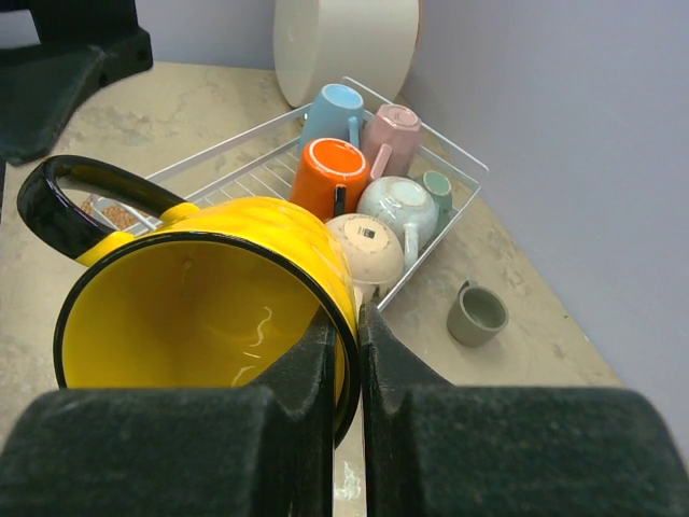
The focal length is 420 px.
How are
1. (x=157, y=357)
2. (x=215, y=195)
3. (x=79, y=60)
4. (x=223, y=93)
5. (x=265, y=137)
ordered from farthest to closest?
1. (x=223, y=93)
2. (x=265, y=137)
3. (x=215, y=195)
4. (x=79, y=60)
5. (x=157, y=357)

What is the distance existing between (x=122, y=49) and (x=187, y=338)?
15.8cm

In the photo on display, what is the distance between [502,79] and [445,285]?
1.254 feet

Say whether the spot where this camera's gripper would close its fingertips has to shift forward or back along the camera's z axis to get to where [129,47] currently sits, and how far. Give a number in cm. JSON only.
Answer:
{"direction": "forward", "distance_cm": 7.1}

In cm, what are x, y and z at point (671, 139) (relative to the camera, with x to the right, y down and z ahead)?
(38.7, -15.1, 50.6)

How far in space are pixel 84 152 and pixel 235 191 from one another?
206 mm

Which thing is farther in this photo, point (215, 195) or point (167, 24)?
point (167, 24)

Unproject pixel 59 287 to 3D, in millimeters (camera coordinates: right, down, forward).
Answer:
(-307, 24, 439)

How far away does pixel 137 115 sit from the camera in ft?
2.122

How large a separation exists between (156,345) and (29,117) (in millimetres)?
101

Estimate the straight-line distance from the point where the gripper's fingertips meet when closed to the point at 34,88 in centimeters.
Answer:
15.9

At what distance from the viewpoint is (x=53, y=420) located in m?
0.034

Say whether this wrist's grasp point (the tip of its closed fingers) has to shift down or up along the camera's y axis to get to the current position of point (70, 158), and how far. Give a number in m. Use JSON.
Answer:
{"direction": "up", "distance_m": 0.048}

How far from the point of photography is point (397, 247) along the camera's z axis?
0.432 metres

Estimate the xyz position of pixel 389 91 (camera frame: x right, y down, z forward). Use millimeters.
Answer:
(64, -294, 717)

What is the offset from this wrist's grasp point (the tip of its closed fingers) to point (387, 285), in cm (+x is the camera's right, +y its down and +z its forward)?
(3.6, 0.6, 26.9)

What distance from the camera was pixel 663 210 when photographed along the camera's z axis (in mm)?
520

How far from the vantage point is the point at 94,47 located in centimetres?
20.3

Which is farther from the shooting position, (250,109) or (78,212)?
(250,109)

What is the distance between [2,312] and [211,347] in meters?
0.366

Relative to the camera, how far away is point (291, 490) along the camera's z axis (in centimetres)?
4.7

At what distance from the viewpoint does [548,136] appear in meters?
0.649

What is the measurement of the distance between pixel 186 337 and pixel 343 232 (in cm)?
26.1

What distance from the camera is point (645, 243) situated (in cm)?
54.2

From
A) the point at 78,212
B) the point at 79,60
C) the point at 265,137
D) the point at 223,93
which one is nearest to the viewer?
the point at 78,212

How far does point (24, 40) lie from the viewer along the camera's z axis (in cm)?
68.6

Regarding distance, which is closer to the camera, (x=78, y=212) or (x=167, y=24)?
(x=78, y=212)
